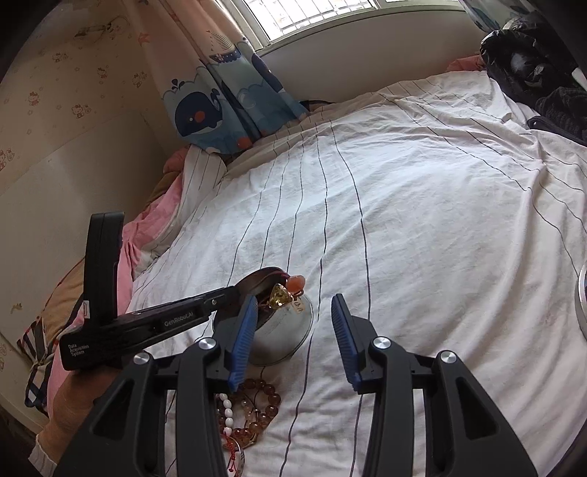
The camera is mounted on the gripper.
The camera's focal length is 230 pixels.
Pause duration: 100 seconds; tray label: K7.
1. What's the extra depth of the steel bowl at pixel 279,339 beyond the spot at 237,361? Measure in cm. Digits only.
11.9
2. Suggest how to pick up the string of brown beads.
Gently, without tugging the string.
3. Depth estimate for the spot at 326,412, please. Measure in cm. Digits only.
14.3
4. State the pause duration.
The pause duration is 100 seconds.
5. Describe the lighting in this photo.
Soft daylight appears to come from the window at the top.
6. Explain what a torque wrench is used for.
It tightens bolts or nuts to a set torque.
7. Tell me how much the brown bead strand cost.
I can't tell its price from the photo.
